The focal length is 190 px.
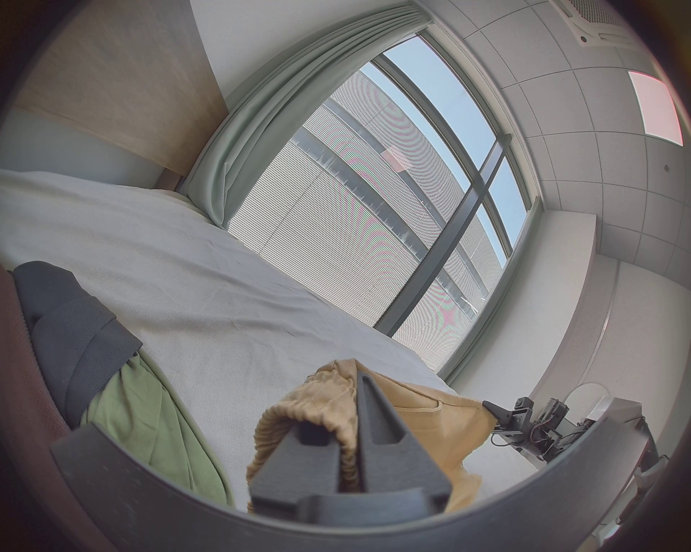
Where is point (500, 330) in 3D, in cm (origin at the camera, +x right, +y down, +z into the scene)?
(165.0, 57.2, 158.1)

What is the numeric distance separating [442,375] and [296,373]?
1934 millimetres

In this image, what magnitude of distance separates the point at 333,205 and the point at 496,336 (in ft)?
6.715

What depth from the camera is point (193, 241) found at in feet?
1.391

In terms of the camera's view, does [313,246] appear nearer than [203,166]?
No

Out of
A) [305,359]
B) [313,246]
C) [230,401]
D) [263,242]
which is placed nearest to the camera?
[230,401]

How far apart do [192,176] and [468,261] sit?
210.3 centimetres

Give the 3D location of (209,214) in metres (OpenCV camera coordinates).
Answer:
(-0.613, -0.285, 0.709)

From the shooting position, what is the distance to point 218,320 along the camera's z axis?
265mm

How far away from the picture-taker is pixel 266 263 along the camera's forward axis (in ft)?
2.807

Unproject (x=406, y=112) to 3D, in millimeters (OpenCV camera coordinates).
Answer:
(465, -1236, 1080)

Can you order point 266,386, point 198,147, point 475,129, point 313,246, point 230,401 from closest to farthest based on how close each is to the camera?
point 230,401 < point 266,386 < point 198,147 < point 313,246 < point 475,129

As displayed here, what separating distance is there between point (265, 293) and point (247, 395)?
361mm

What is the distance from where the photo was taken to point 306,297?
0.820 meters

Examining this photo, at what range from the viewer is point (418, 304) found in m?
1.434

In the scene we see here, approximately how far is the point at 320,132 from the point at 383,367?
124.9cm

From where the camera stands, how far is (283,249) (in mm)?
1038

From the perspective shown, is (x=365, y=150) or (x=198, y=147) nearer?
(x=198, y=147)

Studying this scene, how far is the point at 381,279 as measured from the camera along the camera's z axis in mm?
1378

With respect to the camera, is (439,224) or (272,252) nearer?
(272,252)

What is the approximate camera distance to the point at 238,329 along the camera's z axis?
28.9 centimetres

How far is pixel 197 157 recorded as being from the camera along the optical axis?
2.139 ft

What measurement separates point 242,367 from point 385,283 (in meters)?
1.264
